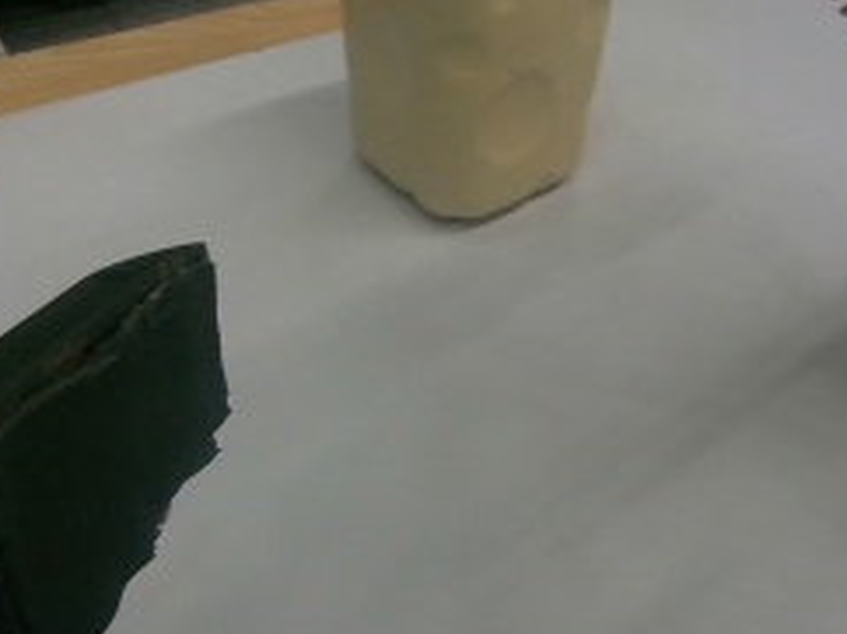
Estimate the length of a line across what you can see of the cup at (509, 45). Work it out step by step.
True size ≈ 9.8 cm
Endpoints: (344, 45), (600, 45)
Size in pixels = 600 − 344 = 256 px
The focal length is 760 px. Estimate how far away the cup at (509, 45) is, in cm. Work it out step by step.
Depth = focal length × true size / size in pixels = 760 × 9.8 / 256 = 29.1 cm
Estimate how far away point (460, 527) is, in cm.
21.3
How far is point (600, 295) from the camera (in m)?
0.288
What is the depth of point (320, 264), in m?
0.287
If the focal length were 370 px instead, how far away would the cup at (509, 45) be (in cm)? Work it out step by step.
Depth = focal length × true size / size in pixels = 370 × 9.8 / 256 = 14.2 cm
